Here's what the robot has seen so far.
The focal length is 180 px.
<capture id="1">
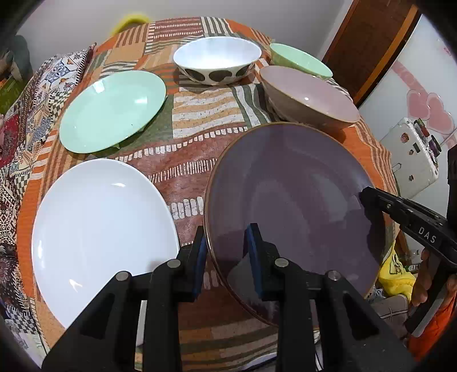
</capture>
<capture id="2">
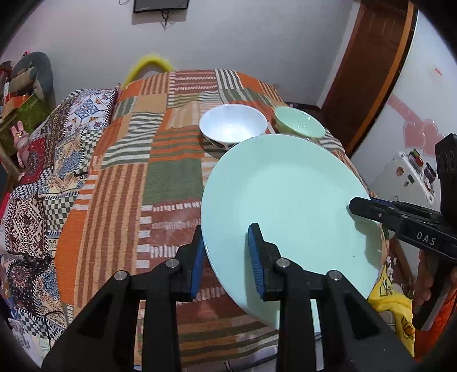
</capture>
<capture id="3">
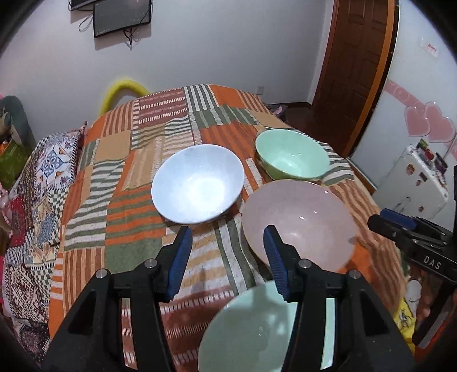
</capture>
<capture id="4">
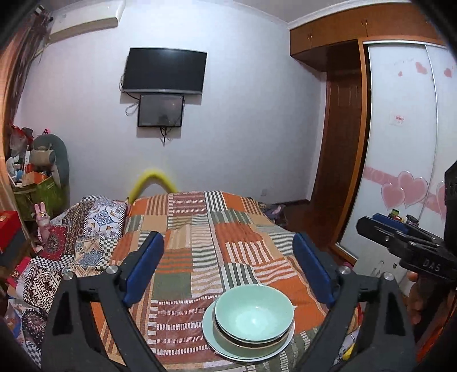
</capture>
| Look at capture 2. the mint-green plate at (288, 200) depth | 15.1 cm |
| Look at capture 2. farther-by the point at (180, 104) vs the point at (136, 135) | 16.7 cm |
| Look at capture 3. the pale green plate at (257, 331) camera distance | 15.0 cm |
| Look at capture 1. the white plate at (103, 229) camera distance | 13.6 cm |
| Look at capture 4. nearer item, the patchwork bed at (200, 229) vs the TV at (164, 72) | The patchwork bed |
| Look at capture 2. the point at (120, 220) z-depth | 24.4 cm |
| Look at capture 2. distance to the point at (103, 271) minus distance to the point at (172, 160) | -14.7 cm |
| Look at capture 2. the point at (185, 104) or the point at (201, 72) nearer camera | The point at (185, 104) |
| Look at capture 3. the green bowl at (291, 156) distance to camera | 34.9 cm |
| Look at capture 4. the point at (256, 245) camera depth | 58.6 cm |
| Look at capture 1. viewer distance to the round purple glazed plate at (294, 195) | 15.6 cm |
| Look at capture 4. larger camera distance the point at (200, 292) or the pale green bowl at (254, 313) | The point at (200, 292) |
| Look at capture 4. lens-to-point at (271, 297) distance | 29.9 cm |
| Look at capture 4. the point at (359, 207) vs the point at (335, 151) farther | The point at (335, 151) |
